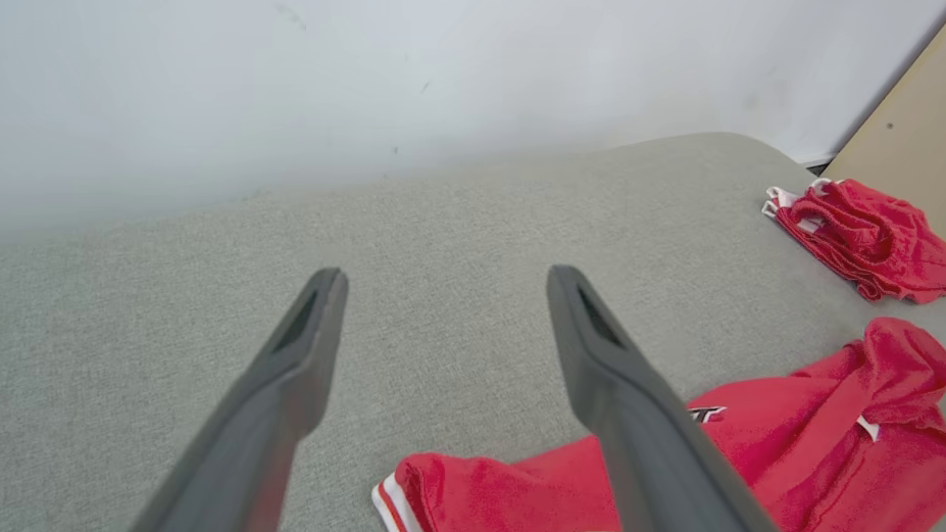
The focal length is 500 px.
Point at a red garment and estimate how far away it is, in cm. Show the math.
Position in the image: (865, 232)
Endpoints: (811, 185), (941, 295)
Size in the image = √((941 − 811)² + (295 − 185)²) = 170 px
Actual size ≈ 15.9 cm
Distance = focal length × actual size ÷ size in the image = 500 × 15.9 ÷ 170 = 46.8 cm
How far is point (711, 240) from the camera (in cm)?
46.1
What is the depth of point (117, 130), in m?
0.49
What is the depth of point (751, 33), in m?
0.83
